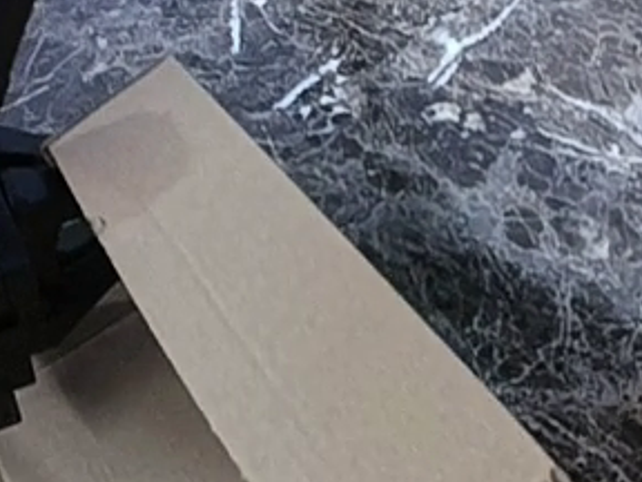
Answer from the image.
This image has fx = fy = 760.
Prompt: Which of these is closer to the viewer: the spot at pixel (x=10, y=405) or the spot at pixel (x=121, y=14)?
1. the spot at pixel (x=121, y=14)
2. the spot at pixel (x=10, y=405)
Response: 2

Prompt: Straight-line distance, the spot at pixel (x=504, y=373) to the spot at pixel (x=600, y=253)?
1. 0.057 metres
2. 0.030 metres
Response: 1

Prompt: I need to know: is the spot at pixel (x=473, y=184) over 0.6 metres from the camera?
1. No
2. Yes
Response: 1

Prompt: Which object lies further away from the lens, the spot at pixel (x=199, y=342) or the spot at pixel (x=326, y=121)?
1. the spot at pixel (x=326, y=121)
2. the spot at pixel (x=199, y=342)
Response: 1

